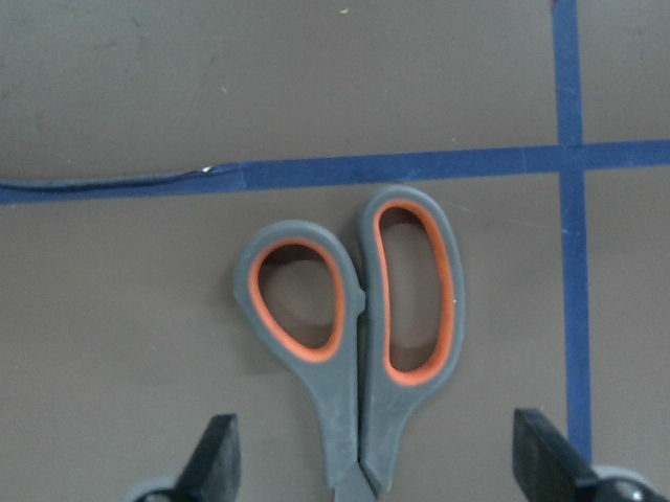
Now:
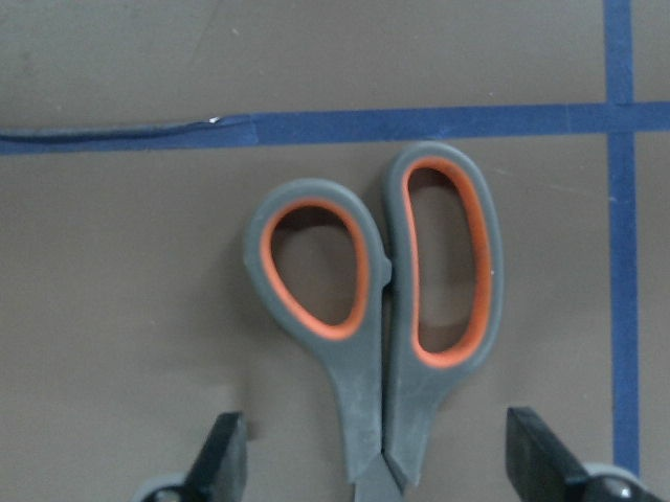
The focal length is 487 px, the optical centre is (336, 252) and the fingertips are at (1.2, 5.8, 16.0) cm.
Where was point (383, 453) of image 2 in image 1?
[359, 462]
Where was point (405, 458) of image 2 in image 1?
[379, 466]
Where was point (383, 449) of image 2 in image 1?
[359, 458]
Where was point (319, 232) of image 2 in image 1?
[301, 266]
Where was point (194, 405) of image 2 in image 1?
[191, 421]
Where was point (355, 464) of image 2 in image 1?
[334, 472]
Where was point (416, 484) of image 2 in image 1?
[388, 490]
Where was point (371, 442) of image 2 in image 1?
[348, 452]
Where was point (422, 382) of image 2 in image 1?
[393, 398]
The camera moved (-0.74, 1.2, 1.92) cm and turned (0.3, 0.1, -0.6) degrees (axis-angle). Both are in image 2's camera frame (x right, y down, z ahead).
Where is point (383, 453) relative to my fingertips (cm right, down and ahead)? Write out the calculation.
Same point in image 1: (359, 462)
Lens distortion: small
Corrected for the turn = (359, 462) rotated by (-0.3, -0.1, 0.6) degrees = (356, 465)
Disparity in x = 356 - 383 = -27 px
Pixels from centre = 356 - 336 = 20 px
Depth = (focal length * move right - pixels from centre * move ahead) / disparity = (487 * (-0.74) - 20 * 1.92) / (-27) = (-360.38 - 38.4) / (-27) = -398.78 / (-27) = 14.8 cm
Right of the camera = (x - centre x) * depth / focal length = (383 - 336) * 14.8 / 487 = 1.4 cm
Down from the camera = (y - centre y) * depth / focal length = (453 - 252) * 14.8 / 487 = 6.1 cm
Offset = (right, down, depth) - fingertips = (1.4, 6.1, 14.8) - (1.2, 5.8, 16.0) = (0.2, 0.3, -1.2) cm
Would closing now pinch that exact spot? yes
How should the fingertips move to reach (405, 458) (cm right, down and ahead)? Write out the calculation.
Same point in image 1: (379, 466)
Lens distortion: small
Corrected for the turn = (379, 466) rotated by (-0.3, -0.1, 0.6) degrees = (376, 469)
Disparity in x = 376 - 405 = -29 px
Pixels from centre = 376 - 336 = 40 px
Depth = (focal length * move right - pixels from centre * move ahead) / disparity = (487 * (-0.74) - 40 * 1.92) / (-29) = (-360.38 - 76.8) / (-29) = -437.18 / (-29) = 15.1 cm
Right of the camera = (x - centre x) * depth / focal length = (405 - 336) * 15.1 / 487 = 2.1 cm
Down from the camera = (y - centre y) * depth / focal length = (458 - 252) * 15.1 / 487 = 6.4 cm
Offset = (right, down, depth) - fingertips = (2.1, 6.4, 15.1) - (1.2, 5.8, 16.0) = (0.9, 0.6, -0.9) cm
Would closing now pinch that exact spot? yes
